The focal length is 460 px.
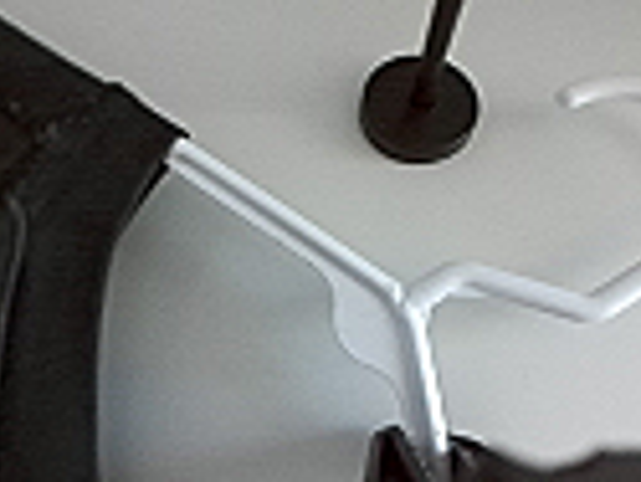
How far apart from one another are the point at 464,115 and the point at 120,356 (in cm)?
13.4

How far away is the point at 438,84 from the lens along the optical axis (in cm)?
14.8

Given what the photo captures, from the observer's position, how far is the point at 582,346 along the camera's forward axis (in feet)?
0.456

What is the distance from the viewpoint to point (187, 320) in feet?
0.475

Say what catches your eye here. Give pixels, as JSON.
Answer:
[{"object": "hanger", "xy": [407, 310]}]

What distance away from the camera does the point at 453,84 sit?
157mm

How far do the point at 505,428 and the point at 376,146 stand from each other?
97 millimetres

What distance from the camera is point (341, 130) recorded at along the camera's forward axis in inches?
6.31

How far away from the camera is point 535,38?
16.9 centimetres

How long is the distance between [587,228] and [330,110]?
95mm

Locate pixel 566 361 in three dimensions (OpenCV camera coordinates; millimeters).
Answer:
(75, 37, 137)

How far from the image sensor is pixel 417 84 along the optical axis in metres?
0.148

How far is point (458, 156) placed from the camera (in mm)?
157

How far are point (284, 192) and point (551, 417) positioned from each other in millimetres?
108

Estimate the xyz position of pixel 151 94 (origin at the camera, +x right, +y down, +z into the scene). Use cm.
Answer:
(-6.0, -5.2, 16.6)
